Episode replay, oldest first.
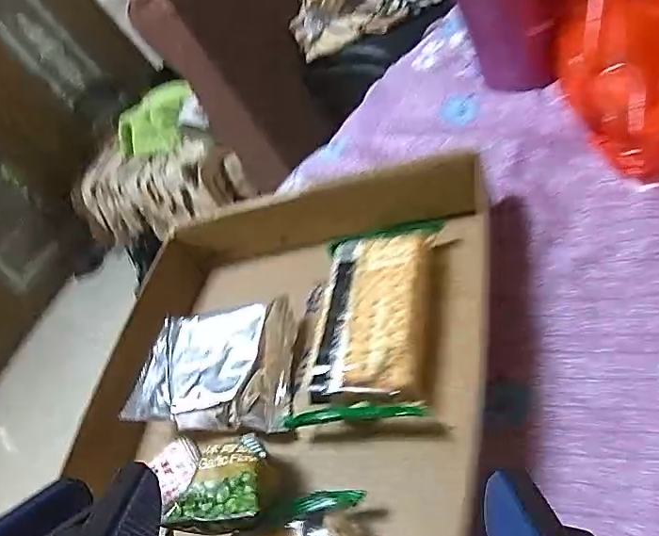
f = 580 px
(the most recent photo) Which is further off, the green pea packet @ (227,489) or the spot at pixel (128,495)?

green pea packet @ (227,489)

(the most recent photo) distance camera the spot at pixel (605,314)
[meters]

0.214

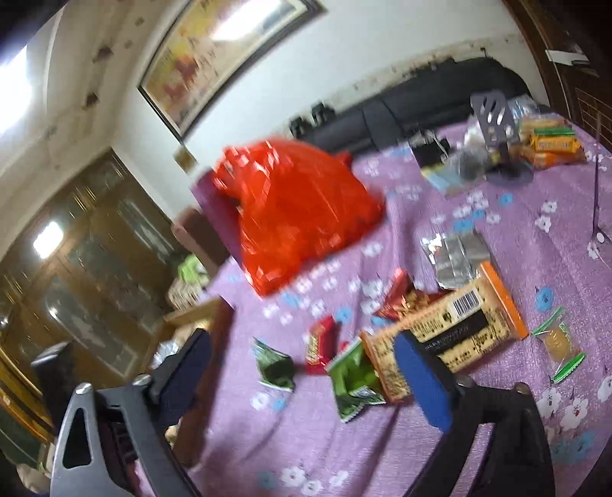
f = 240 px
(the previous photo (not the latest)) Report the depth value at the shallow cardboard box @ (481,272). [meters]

0.218

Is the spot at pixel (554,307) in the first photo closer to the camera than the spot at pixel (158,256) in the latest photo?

Yes.

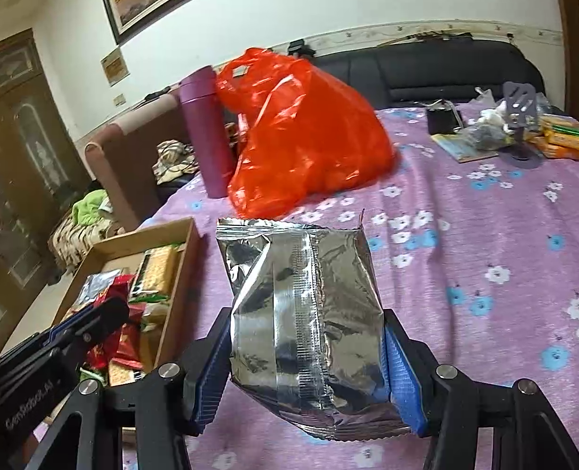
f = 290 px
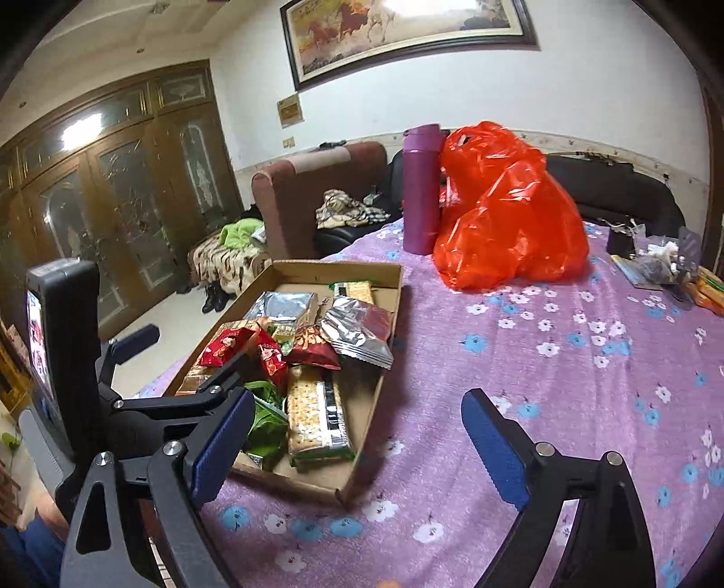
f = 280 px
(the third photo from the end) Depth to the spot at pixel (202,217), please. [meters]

1.396

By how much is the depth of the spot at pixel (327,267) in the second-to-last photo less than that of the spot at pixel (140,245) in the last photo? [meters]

2.084

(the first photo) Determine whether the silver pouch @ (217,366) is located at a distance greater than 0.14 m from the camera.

Yes.

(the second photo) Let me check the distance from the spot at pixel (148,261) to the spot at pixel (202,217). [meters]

2.095

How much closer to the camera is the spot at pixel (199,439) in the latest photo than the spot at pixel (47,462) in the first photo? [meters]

1.793

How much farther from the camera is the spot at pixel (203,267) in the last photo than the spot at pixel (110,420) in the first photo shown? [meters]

1.842

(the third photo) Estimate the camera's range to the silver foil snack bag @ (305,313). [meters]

0.100

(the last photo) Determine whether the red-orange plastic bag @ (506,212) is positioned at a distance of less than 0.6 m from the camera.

Yes.

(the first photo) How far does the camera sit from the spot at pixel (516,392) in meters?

0.214

